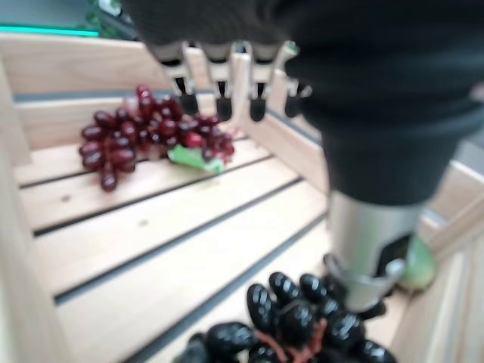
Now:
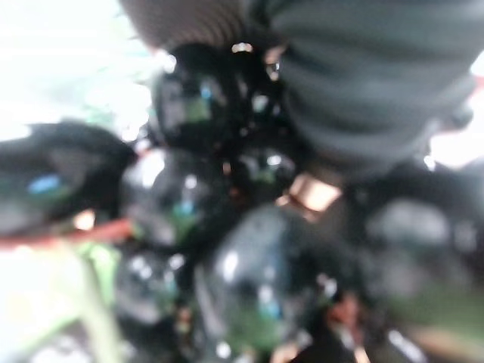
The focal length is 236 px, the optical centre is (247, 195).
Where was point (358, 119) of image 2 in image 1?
moved
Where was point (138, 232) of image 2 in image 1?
moved
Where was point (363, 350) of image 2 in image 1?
out of view
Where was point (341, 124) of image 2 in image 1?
moved
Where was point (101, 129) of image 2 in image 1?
moved
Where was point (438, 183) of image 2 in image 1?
moved
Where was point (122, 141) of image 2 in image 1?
moved
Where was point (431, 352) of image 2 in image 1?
out of view
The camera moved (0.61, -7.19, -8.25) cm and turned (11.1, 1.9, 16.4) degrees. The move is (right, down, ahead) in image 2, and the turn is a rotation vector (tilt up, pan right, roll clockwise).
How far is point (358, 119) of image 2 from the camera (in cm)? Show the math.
Same point in image 1: it moved, so can't triangulate
Depth ≈ 6.0 cm
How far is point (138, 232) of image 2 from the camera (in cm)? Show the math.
Same point in image 1: it moved, so can't triangulate
Depth ≈ 6.3 cm
